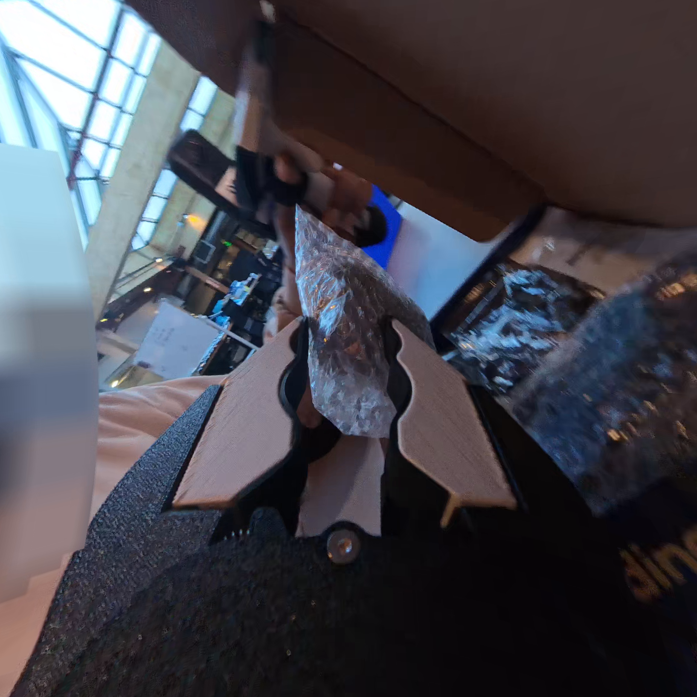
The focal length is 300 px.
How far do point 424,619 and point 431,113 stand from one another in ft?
0.79

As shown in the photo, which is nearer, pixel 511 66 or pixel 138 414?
pixel 511 66

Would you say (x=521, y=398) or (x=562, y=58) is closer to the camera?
(x=562, y=58)

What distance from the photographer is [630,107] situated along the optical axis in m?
0.11

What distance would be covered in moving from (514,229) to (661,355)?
174 millimetres

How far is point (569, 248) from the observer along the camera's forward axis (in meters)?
0.21

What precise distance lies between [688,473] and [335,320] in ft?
0.40

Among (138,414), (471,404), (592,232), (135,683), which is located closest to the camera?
(135,683)

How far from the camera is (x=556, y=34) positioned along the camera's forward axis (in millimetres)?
103

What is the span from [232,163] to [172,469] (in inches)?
12.49

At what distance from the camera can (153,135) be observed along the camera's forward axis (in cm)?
434.7

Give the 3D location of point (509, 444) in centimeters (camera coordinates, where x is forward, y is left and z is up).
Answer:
(7.4, -4.0, -2.4)

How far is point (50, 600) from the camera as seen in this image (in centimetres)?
23.8

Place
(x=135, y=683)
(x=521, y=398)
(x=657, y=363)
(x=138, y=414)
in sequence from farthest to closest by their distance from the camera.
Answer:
(x=138, y=414), (x=521, y=398), (x=657, y=363), (x=135, y=683)

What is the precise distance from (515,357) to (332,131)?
18.4cm

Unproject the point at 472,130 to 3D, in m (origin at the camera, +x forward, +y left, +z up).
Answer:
(0.187, -0.076, 0.134)

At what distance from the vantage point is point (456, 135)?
197 mm

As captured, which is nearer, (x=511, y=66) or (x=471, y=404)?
(x=471, y=404)

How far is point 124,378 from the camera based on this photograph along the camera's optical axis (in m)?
4.50

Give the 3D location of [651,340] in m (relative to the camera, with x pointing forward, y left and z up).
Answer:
(0.113, -0.113, 0.003)

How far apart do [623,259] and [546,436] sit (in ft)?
0.40

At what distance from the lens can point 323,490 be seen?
1.257 ft

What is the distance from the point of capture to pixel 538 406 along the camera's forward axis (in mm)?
142
